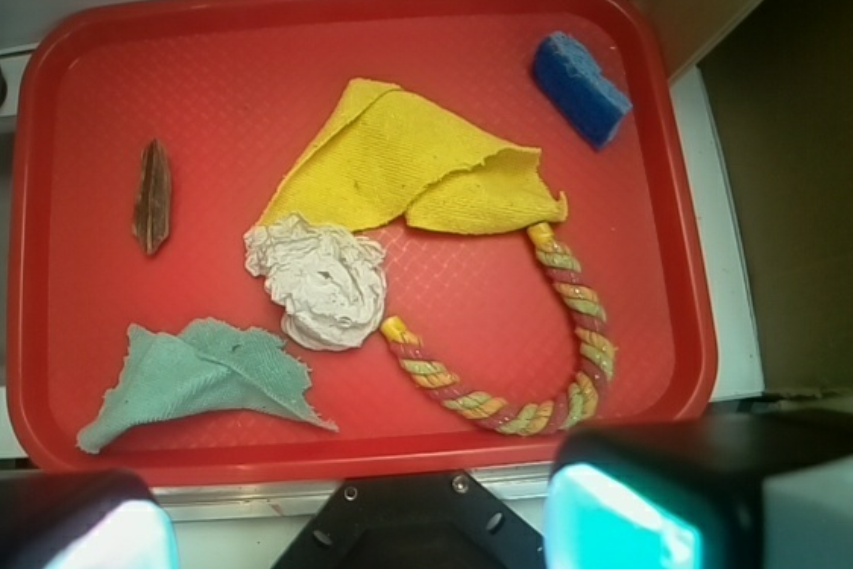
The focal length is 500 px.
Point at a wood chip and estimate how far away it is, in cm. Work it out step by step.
Pixel: (152, 208)
Opposite edges: (150, 254), (155, 140)
Span in pixels = sqrt((155 - 150)^2 + (254 - 140)^2) = 114 px
Actual span: about 6.9 cm
Depth = focal length * actual span / span in pixels = 500 * 6.9 / 114 = 30.3 cm
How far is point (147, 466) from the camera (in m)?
0.272
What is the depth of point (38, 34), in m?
0.331
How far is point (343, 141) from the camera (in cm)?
29.9
